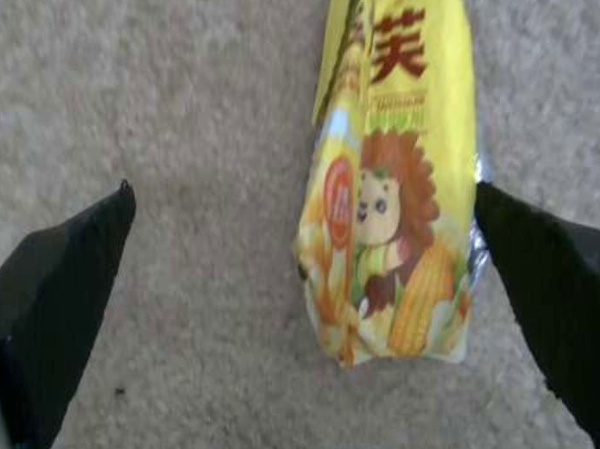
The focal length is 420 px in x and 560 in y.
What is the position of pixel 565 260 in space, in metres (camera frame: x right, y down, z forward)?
(0.059, 0.006, 0.096)

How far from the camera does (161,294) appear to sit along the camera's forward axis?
0.204m

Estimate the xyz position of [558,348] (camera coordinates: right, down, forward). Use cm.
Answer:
(5.9, 2.1, 9.9)

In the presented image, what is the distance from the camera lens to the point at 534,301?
0.107m

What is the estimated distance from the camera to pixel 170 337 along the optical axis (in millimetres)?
203

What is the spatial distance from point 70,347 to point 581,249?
0.372 feet

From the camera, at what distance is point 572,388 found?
0.314 ft

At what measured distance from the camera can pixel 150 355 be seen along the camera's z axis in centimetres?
20.2

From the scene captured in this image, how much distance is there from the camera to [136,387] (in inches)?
7.87

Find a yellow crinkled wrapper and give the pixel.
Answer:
(388,193)

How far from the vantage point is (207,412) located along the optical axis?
0.663 feet

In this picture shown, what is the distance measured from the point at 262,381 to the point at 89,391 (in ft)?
0.273

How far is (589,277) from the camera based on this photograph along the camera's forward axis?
90mm
